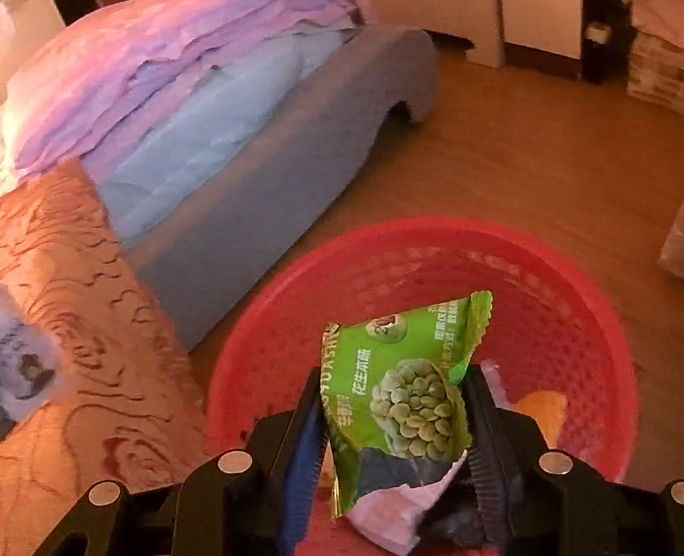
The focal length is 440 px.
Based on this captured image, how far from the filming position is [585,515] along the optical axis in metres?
0.058

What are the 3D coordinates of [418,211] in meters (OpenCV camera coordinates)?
(0.180, -0.158, 1.032)

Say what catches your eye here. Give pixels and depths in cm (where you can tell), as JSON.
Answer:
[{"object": "orange rose-patterned cover", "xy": [40, 304], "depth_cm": 23.8}, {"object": "red mesh basket", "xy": [271, 347]}, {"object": "bag", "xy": [4, 347]}, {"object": "green snack packet", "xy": [411, 397], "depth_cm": 10.3}]

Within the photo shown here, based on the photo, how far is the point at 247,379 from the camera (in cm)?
23.7

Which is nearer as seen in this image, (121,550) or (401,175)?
(121,550)

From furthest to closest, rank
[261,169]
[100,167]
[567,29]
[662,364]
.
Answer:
1. [567,29]
2. [261,169]
3. [100,167]
4. [662,364]

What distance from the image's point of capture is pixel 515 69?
1.328 meters

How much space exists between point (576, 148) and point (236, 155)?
85.5 centimetres

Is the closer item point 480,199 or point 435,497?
point 435,497

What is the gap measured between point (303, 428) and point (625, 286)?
2.850 ft

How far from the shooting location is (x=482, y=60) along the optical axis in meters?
1.394

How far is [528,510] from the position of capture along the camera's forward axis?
0.217 ft

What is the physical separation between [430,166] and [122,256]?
2.985 feet

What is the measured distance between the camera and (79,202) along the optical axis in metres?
0.347

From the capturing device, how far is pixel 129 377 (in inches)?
9.97

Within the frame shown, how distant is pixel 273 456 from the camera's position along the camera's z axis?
0.277ft

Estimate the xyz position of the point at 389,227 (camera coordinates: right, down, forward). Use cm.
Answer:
(2.8, -2.9, 25.7)
